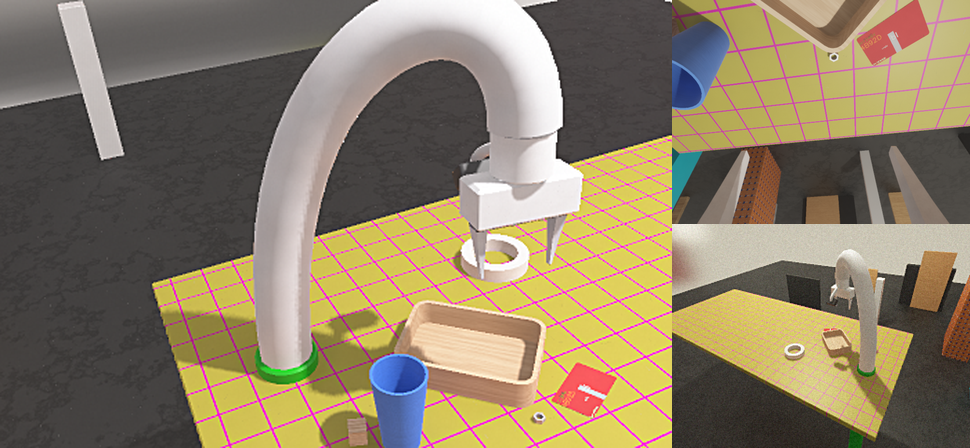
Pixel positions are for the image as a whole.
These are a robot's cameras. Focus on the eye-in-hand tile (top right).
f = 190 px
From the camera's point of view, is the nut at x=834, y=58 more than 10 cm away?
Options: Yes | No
Yes
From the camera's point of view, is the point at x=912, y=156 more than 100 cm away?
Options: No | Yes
Yes
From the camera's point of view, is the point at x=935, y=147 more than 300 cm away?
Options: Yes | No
No
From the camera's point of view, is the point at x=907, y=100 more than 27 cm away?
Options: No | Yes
Yes
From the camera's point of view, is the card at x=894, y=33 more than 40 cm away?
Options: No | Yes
No
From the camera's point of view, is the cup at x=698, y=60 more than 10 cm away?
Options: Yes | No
Yes
